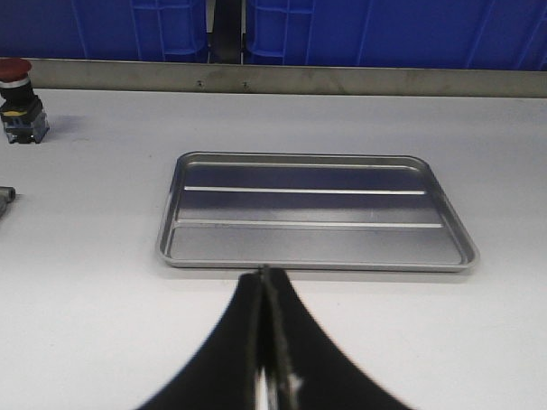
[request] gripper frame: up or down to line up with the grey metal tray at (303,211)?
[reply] Shift down.
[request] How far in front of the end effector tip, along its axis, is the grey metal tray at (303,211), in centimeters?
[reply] The grey metal tray at (303,211): 24.5 centimetres.
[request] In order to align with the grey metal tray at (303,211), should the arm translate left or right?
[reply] Right, no doubt.
